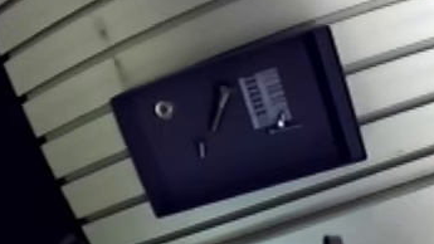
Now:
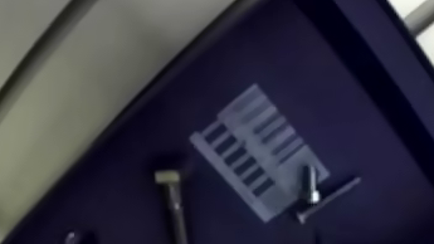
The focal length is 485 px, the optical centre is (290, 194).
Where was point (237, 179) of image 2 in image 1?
[251, 104]
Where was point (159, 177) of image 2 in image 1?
[221, 88]
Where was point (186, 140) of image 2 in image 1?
[237, 79]
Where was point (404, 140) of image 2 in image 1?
[328, 115]
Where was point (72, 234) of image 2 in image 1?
[161, 101]
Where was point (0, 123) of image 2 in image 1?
[153, 37]
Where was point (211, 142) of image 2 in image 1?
[247, 84]
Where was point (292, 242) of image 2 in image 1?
[263, 141]
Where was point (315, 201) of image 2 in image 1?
[280, 127]
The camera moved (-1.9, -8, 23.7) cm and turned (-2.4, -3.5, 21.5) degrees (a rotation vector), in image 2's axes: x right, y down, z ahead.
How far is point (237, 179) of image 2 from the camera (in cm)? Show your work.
In image 1: (251, 104)
Lens distortion: small
Corrected for the turn = (251, 104) rotated by (2.4, 3.5, -21.5) degrees = (246, 99)
Disparity in y = 99 - 179 = -80 px
Pixels from centre = 99 - 194 = -95 px
Depth = (focal length * move down - pixels from centre * move ahead) / disparity = (485 * (-8) - (-95) * 23.7) / (-80) = (-3880 - (-2251.5)) / (-80) = -1628.5 / (-80) = 20.4 cm
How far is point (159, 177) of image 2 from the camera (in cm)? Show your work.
In image 1: (221, 88)
Lens distortion: small
Corrected for the turn = (221, 88) rotated by (2.4, 3.5, -21.5) degrees = (212, 95)
Disparity in y = 95 - 177 = -82 px
Pixels from centre = 95 - 194 = -99 px
Depth = (focal length * move down - pixels from centre * move ahead) / disparity = (485 * (-8) - (-99) * 23.7) / (-82) = (-3880 - (-2346.3)) / (-82) = -1533.7 / (-82) = 18.7 cm
